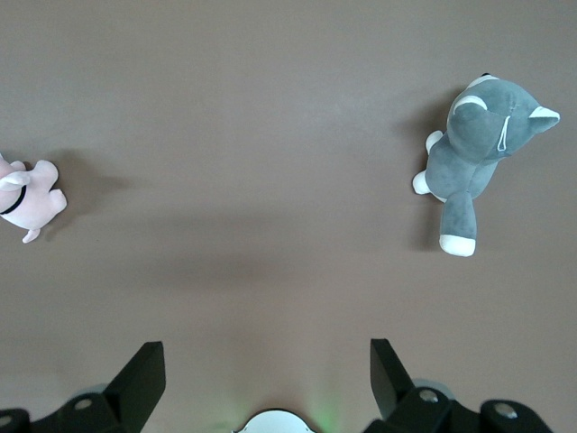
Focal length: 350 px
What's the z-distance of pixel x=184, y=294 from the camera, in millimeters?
674 mm.

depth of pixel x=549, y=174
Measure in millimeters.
The camera is 617 mm from pixel x=549, y=174.

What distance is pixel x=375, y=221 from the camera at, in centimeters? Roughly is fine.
64 cm.

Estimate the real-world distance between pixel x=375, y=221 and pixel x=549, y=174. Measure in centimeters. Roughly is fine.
Roughly 32 cm in a straight line.

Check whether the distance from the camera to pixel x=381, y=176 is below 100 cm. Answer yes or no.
yes

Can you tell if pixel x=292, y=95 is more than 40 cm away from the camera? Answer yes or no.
yes

